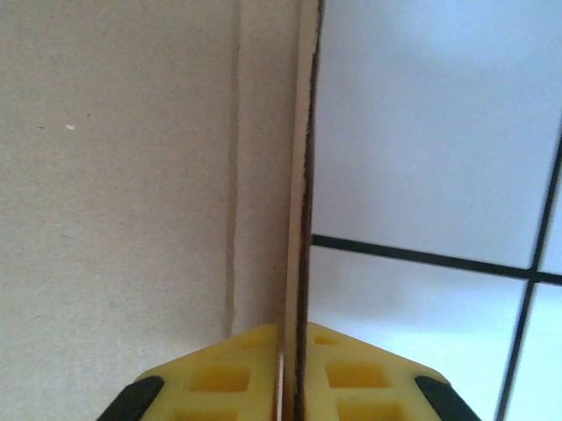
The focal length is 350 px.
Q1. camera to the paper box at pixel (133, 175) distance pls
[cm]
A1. Roughly 11.0cm.

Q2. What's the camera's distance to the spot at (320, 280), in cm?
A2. Looks like 11.5cm.

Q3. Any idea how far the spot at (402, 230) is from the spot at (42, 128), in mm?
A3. roughly 120mm

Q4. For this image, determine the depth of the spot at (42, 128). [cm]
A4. Close to 10.8cm.

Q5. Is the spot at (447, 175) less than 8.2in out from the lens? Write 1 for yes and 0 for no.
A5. 1

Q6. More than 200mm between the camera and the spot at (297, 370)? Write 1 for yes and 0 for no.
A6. 0

